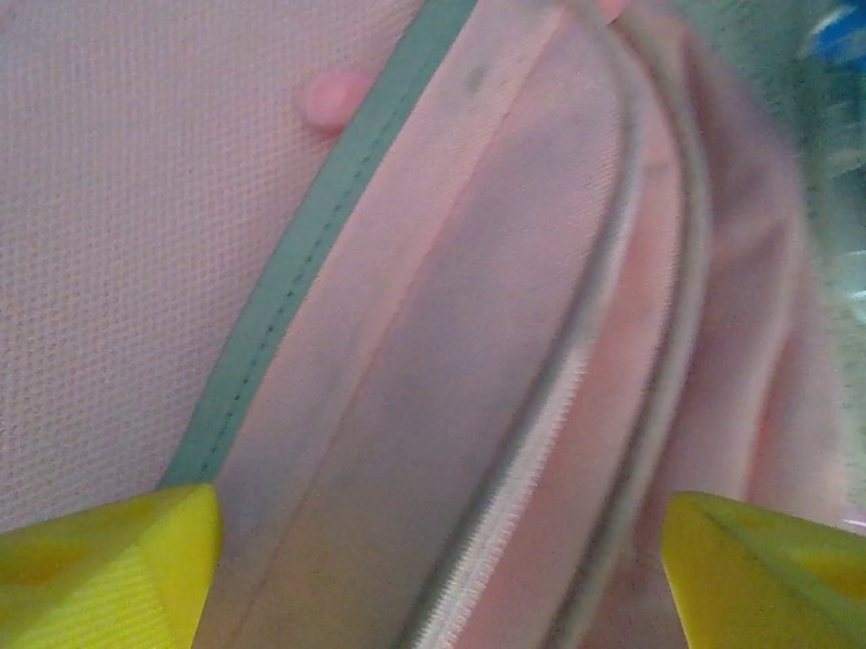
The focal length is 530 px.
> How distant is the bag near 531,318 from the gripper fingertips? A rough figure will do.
about 5cm
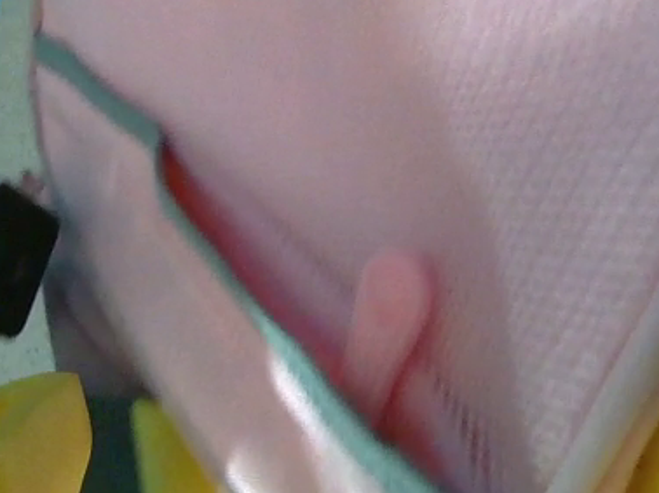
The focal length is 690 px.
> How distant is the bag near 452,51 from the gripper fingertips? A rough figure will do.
about 5cm
